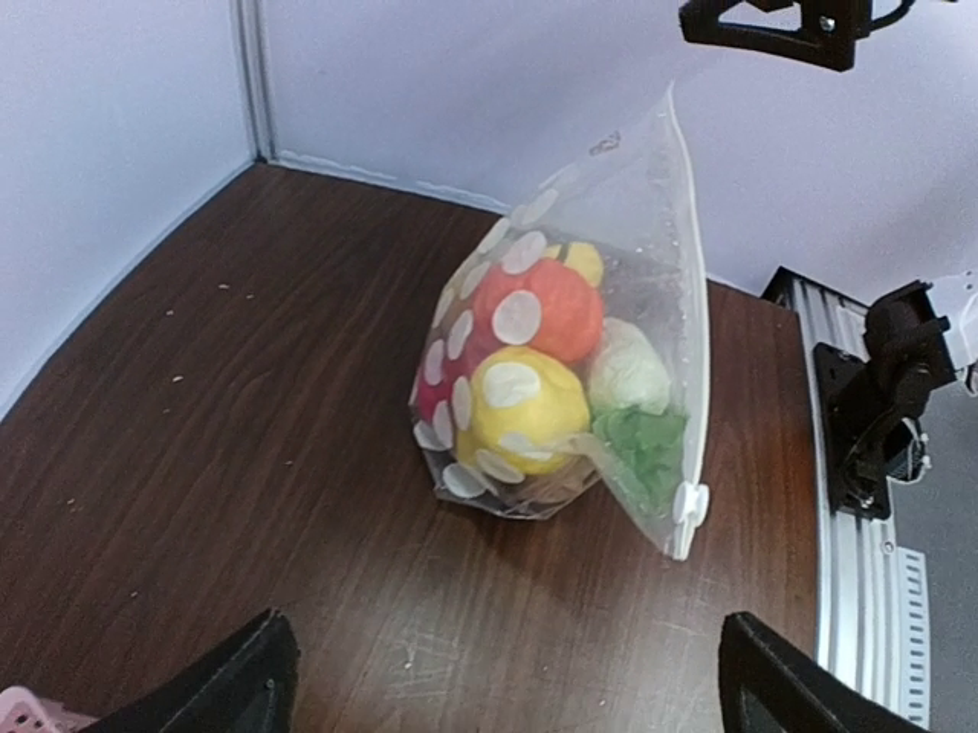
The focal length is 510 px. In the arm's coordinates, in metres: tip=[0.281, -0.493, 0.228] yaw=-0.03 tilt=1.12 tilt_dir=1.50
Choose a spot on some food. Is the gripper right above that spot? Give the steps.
Food: at (527, 359)
Spot straight below the gripper: (471, 709)
Gap right in the picture ~ 0.018 m
Gap up in the picture ~ 0.155 m
Picture right, in the arm's axes = (cos(yaw), sin(yaw)) = (cos(-0.03), sin(-0.03)) = (1.000, -0.030)
Picture up, in the arm's axes = (-sin(yaw), cos(yaw)) = (0.030, 1.000)
Move = gap right * picture right + gap up * picture up = 0.018 * (1.000, -0.030) + 0.155 * (0.030, 1.000) = (0.023, 0.154) m
New position = tip + move = (0.281, -0.493) + (0.023, 0.154) = (0.304, -0.339) m
Distance to move = sqrt(0.023**2 + 0.154**2) = 0.156 m
Lined up (within 0.02 m)? 0.156 >= 0.02, so no
